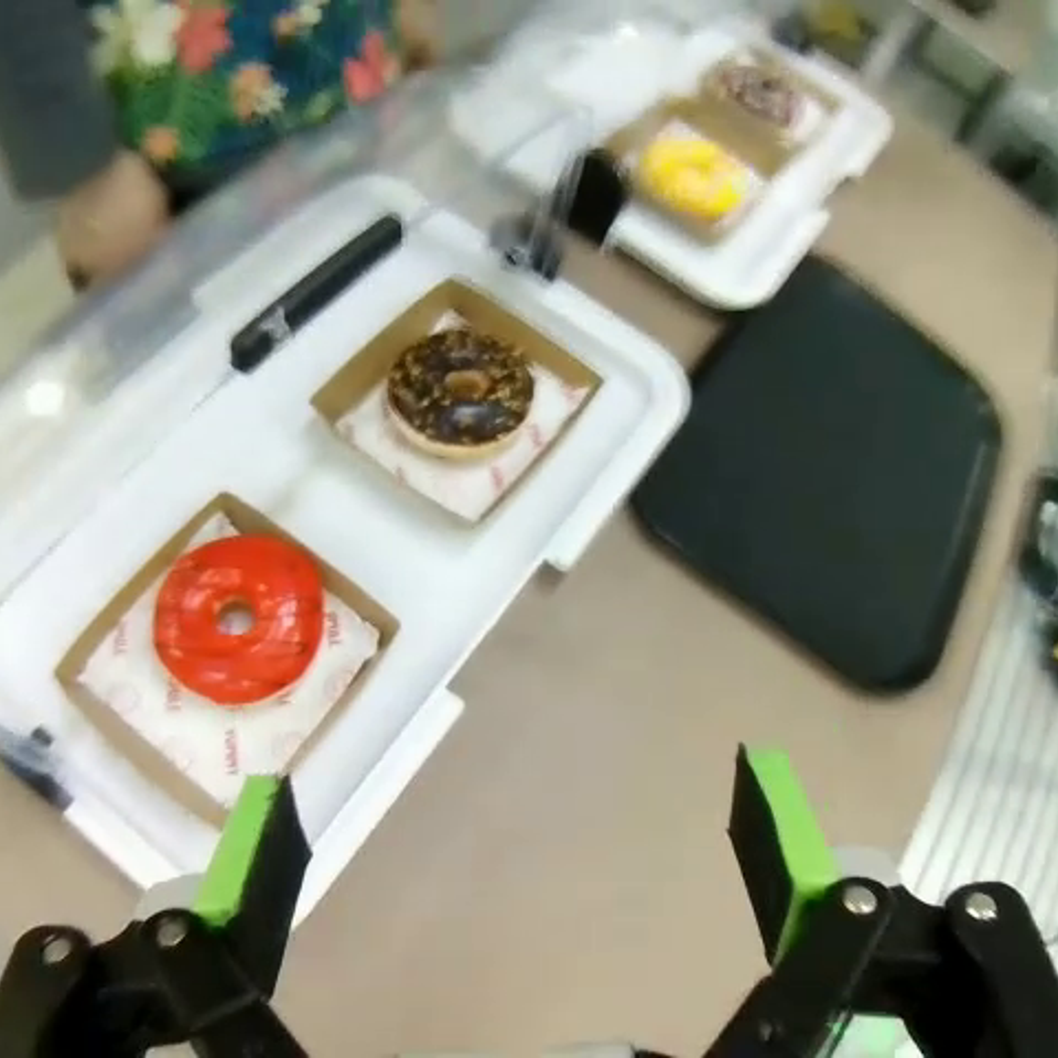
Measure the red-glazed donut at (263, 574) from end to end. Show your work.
Actual size ≈ 9.1 cm
Edge pixels: (239, 536), (239, 704)
Size in the image = 704 - 536 = 168 px
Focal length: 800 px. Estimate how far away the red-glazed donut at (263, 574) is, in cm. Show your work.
Distance = focal length × actual size / size in the image = 800 × 9.1 / 168 = 43.3 cm
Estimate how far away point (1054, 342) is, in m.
0.676
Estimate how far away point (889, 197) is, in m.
0.712
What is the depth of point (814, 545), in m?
0.525
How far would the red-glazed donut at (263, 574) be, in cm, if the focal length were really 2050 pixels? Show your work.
Distance = focal length × actual size / size in the image = 2050 × 9.1 / 168 = 111.0 cm
